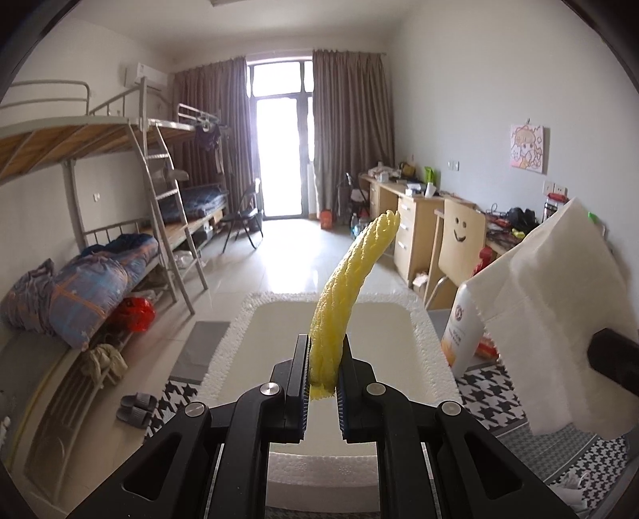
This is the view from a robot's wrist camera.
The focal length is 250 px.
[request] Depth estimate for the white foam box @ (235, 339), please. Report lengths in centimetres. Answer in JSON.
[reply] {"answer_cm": 18.5}
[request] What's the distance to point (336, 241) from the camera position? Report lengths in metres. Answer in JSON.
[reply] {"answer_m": 2.929}
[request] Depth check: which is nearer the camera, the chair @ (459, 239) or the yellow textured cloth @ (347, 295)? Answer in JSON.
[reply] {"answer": "yellow textured cloth"}
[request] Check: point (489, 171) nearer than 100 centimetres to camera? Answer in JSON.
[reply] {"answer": false}
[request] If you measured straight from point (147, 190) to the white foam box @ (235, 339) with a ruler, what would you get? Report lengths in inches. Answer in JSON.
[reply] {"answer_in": 66.5}
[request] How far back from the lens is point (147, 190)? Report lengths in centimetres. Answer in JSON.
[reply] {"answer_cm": 128.3}
